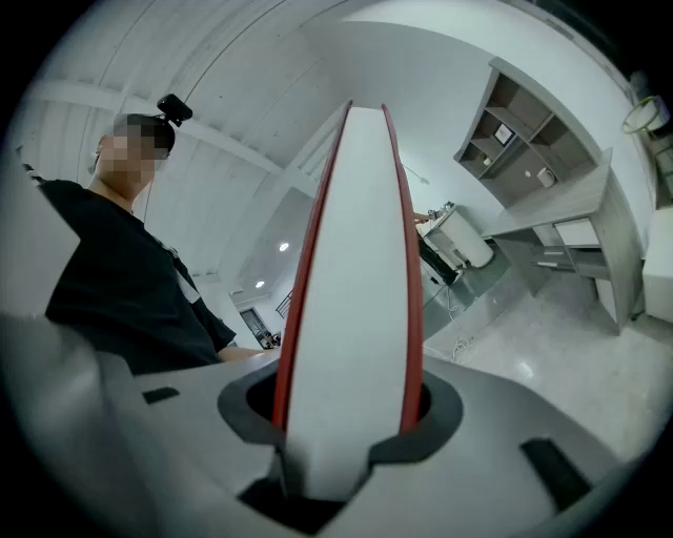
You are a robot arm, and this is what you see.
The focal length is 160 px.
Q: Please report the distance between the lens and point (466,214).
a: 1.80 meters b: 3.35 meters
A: a
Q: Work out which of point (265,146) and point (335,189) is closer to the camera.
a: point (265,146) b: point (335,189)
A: b
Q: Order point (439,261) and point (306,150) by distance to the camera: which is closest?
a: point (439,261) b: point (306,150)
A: b
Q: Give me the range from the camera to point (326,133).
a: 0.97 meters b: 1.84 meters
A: b
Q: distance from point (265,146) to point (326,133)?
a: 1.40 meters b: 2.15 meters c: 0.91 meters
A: c
